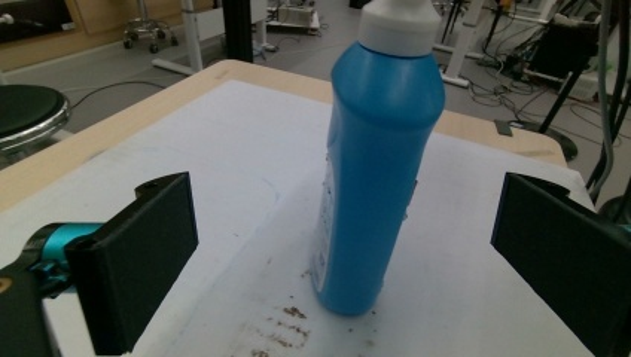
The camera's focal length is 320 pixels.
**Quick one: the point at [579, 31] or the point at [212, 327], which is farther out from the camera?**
point at [579, 31]

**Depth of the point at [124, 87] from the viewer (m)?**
1.97

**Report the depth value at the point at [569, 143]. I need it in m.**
1.75

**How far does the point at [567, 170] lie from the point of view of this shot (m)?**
0.40

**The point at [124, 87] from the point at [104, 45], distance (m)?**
0.78

